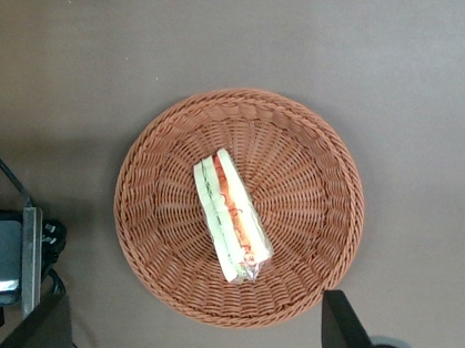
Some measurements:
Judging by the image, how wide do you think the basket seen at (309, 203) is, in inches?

11.6

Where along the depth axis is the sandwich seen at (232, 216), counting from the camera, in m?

0.468

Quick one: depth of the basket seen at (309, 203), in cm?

54.8

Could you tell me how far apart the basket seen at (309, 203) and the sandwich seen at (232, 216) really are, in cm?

12.3

